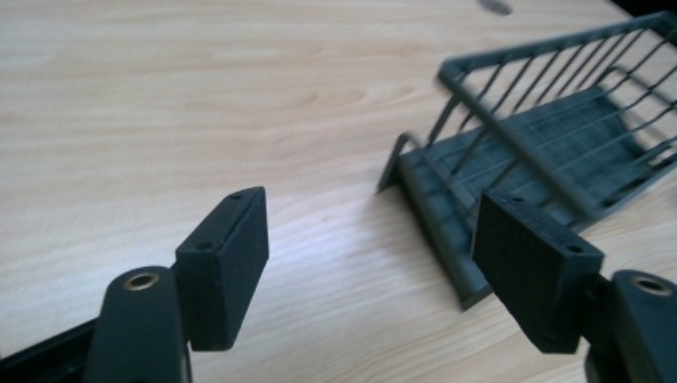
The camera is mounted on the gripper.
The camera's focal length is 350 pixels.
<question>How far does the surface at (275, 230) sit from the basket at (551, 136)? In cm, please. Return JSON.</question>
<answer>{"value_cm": 21.5}</answer>
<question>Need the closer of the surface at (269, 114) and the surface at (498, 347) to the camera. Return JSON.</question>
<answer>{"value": "surface at (498, 347)"}</answer>
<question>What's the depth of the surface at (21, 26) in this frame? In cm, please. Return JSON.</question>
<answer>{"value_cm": 26.3}</answer>
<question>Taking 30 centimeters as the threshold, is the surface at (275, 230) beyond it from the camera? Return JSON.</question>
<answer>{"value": false}</answer>
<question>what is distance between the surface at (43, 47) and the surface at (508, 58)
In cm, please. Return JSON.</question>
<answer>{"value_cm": 31.9}</answer>
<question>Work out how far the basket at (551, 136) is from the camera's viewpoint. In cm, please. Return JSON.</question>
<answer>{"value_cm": 26.0}</answer>
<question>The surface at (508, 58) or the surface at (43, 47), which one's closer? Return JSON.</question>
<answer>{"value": "surface at (508, 58)"}</answer>
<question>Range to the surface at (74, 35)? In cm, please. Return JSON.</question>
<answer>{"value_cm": 26.9}</answer>
